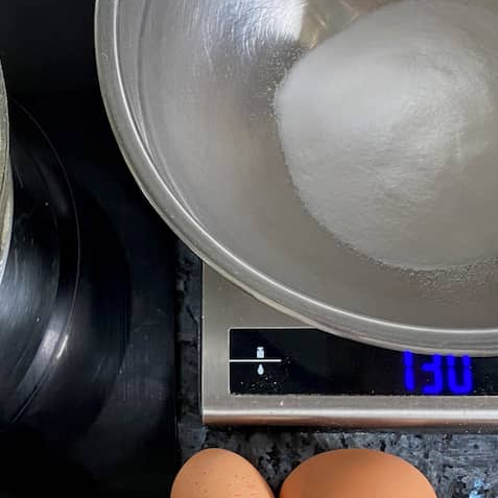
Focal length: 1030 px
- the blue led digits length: 2.6 cm
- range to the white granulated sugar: 40.0 cm
